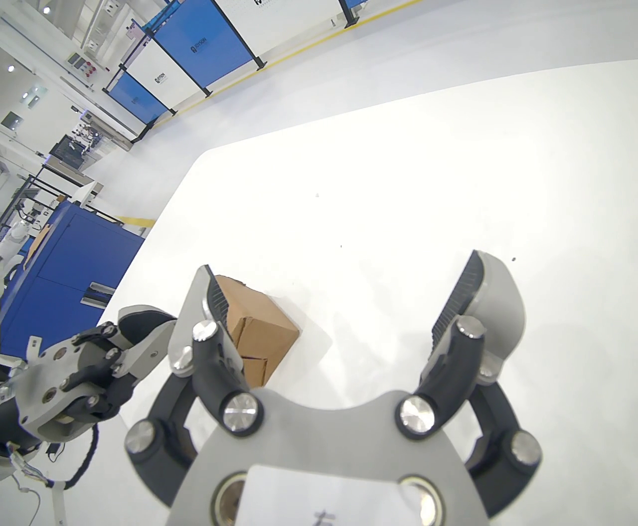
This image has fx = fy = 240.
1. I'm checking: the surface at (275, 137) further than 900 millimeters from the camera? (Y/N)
N.
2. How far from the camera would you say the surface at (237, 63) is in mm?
3360 millimeters.
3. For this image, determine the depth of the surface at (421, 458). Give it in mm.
51 millimeters.
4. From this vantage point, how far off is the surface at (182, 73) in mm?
3600 millimeters.
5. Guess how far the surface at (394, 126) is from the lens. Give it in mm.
353 millimeters.
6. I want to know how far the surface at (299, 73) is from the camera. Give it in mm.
2572 millimeters.
